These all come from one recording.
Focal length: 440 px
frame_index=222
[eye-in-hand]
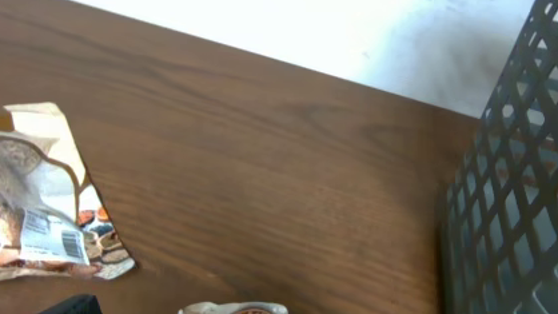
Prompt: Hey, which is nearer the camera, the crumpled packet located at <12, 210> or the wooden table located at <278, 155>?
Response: the crumpled packet

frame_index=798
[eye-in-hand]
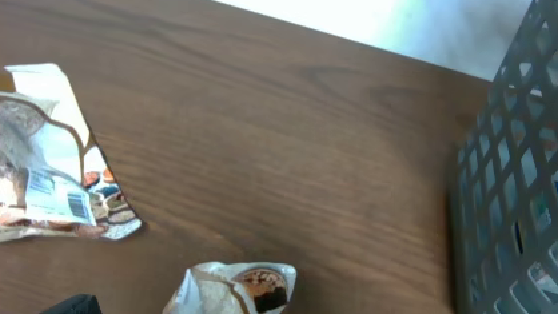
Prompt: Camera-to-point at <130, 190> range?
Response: 36.6 cm

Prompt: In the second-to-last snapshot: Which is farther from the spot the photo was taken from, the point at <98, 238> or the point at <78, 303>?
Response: the point at <98, 238>

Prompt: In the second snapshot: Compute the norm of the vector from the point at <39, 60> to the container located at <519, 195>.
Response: 45.1 cm

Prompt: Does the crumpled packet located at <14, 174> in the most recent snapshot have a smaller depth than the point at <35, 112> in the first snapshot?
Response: yes

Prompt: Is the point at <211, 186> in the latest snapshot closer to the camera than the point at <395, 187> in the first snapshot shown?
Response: yes

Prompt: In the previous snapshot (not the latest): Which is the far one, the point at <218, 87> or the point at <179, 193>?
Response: the point at <218, 87>

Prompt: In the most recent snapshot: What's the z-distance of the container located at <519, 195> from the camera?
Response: 25.5 cm

